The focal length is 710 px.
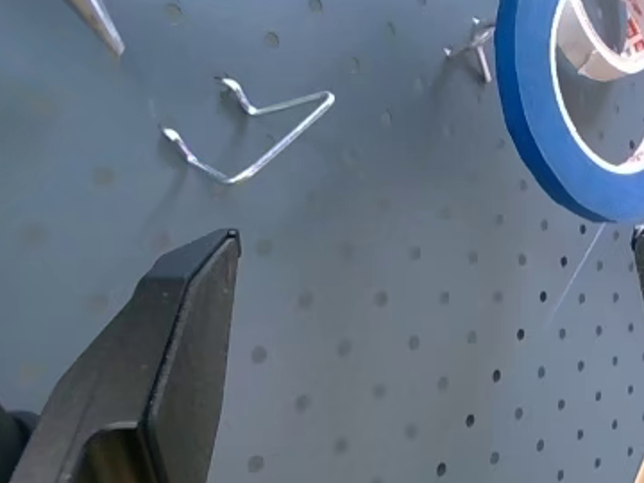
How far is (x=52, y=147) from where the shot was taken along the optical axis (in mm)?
204

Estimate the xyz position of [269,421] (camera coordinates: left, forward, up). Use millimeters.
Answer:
(17, 244, -61)

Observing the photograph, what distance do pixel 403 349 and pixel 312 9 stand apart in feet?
0.445

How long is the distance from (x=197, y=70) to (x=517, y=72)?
11.2 cm

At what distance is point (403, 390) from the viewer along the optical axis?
0.283 meters

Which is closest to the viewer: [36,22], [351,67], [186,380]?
[186,380]

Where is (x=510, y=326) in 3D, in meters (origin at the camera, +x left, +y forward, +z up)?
(-0.089, 0.327, -0.040)

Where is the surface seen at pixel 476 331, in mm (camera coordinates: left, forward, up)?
(-69, 311, -41)

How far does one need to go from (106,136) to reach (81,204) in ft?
0.070

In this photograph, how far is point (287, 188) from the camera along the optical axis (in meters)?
0.252

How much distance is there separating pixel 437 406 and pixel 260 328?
0.311 feet

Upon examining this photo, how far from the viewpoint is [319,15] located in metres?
0.262

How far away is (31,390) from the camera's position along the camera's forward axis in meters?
0.198

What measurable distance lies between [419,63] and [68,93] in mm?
145

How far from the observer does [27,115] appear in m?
0.200

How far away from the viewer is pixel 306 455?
25.2cm

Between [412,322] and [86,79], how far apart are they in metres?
0.151

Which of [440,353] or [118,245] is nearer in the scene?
[118,245]

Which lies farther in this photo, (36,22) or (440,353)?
(440,353)

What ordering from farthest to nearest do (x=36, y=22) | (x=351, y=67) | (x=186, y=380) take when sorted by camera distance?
(x=351, y=67) > (x=36, y=22) > (x=186, y=380)

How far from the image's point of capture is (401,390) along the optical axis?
11.12 inches

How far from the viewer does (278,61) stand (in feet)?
0.820

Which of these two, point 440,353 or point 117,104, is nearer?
point 117,104
